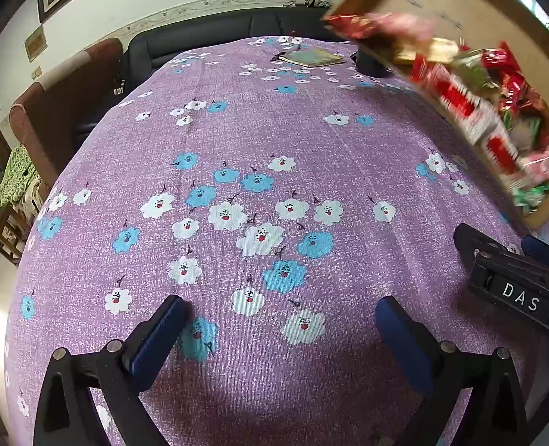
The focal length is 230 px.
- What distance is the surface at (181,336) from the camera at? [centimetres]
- The depth is 10.1 centimetres.
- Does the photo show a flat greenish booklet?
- yes
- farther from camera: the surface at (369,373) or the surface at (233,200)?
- Farther: the surface at (233,200)
